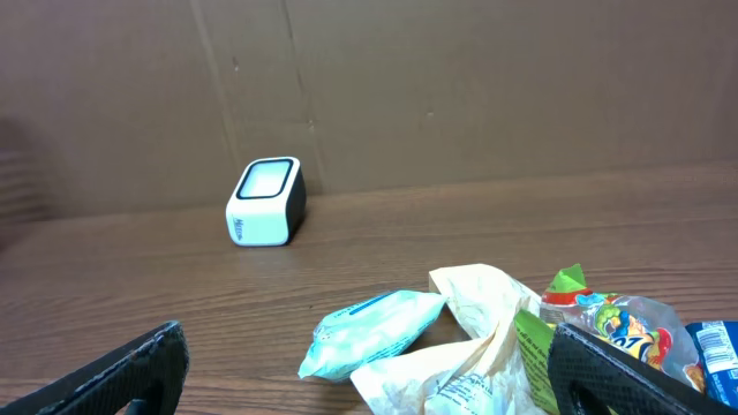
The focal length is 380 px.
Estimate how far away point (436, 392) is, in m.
0.238
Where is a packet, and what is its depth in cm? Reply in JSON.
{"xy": [364, 333], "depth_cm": 28.5}
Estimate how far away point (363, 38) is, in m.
0.549
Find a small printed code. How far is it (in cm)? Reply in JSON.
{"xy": [708, 340], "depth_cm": 25.2}
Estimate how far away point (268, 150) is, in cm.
64.3
